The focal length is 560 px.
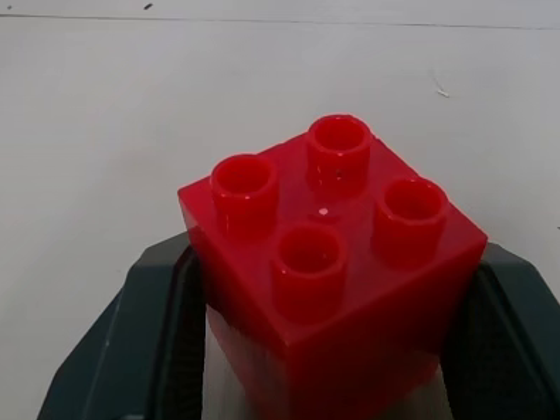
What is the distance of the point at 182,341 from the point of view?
7.5 centimetres

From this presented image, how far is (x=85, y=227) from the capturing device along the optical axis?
0.119 metres

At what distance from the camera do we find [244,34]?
16.9cm

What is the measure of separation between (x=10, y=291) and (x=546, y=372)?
0.311ft

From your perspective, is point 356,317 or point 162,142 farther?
point 162,142

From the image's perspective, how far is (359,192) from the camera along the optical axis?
0.084 metres

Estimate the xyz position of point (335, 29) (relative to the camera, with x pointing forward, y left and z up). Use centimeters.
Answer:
(17.1, -1.7, 5.6)

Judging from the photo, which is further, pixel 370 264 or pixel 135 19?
pixel 135 19

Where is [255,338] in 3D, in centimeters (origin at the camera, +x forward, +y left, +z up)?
(7.6, 0.3, -1.7)

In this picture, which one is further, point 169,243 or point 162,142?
point 162,142

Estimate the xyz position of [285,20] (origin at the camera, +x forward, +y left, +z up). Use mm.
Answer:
(174, -2, 60)

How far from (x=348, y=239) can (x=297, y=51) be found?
0.100m

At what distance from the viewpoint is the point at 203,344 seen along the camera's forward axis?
90mm

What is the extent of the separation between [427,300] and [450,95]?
89 millimetres

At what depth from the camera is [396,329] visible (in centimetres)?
7.7

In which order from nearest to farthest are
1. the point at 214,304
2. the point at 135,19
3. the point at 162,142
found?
the point at 214,304, the point at 162,142, the point at 135,19

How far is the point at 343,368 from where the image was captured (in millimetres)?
76

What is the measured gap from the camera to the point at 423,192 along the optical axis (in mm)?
76

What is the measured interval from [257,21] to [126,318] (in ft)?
0.420

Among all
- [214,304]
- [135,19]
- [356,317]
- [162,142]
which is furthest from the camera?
[135,19]

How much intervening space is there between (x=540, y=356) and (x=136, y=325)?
0.048 m

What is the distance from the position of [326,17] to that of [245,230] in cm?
11.9

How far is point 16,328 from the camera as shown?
10.4 cm
